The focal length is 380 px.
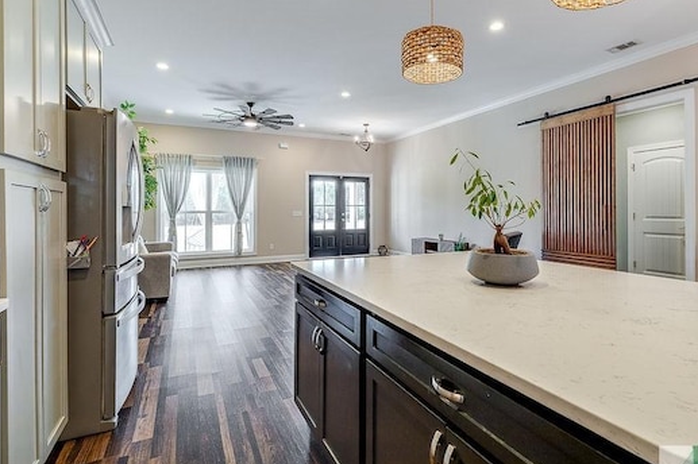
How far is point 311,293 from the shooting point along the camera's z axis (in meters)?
1.90

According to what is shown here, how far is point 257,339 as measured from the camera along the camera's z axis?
12.1ft

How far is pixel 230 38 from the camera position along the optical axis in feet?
12.8

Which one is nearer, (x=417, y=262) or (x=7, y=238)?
(x=7, y=238)

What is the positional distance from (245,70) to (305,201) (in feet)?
13.8

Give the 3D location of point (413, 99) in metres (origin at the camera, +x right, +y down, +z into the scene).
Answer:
(1.06, -2.15, 5.95)

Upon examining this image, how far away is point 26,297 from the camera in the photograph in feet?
5.26

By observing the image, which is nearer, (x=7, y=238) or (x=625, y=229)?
(x=7, y=238)

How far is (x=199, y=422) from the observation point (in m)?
2.30

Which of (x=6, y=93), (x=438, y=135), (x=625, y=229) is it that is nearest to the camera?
(x=6, y=93)

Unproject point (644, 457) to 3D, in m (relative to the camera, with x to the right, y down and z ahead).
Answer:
(0.40, 0.31, 0.49)

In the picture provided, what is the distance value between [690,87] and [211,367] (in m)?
5.24

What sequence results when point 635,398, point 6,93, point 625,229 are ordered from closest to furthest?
point 635,398 → point 6,93 → point 625,229

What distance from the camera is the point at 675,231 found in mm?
4670

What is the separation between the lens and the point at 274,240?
853 cm

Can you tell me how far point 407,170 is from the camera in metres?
8.66

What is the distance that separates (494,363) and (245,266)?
305 inches

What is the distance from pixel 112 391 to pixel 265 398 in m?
0.86

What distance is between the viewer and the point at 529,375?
2.30 ft

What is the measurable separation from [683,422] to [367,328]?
3.01ft

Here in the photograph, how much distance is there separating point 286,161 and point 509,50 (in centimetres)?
555

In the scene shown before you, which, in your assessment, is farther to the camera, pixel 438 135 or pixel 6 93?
pixel 438 135

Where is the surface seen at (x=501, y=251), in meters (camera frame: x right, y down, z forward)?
(0.64, 0.08, 1.53)
